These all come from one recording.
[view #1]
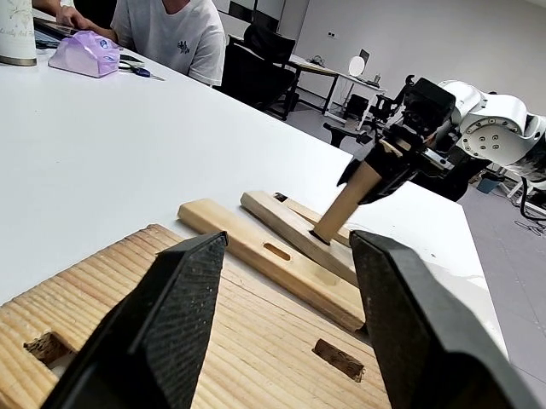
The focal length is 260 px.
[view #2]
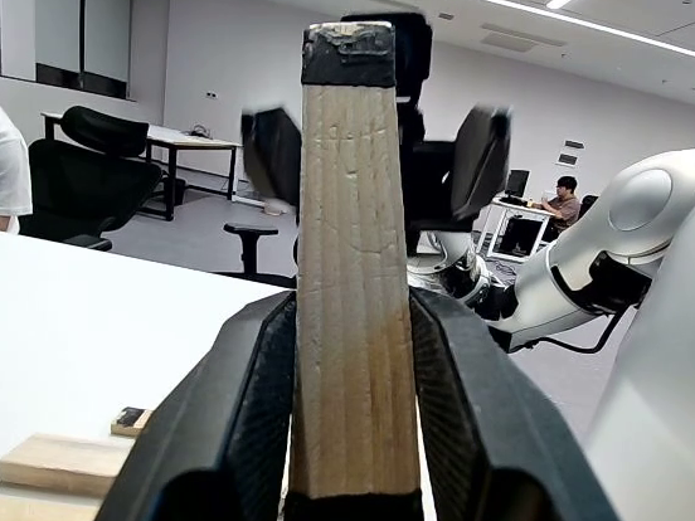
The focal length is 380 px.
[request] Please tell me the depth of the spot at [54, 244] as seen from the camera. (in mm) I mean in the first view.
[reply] ~207 mm
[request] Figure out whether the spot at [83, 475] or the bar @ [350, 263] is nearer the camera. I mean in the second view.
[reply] the bar @ [350, 263]
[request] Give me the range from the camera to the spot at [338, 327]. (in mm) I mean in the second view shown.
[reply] ~87 mm
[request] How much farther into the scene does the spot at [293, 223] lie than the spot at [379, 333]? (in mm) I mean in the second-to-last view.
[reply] ~232 mm
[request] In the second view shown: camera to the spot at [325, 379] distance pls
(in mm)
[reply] ~82 mm
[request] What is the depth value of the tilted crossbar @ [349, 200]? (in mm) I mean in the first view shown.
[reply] ~279 mm
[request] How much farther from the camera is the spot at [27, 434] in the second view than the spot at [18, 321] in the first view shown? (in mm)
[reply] 169 mm
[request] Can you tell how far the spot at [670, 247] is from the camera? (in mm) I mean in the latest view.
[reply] ~276 mm
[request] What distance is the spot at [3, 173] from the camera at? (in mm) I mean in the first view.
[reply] ~251 mm
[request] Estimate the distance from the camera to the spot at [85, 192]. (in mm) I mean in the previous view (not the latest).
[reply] ~268 mm
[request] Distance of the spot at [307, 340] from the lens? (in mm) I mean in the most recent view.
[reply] ~85 mm
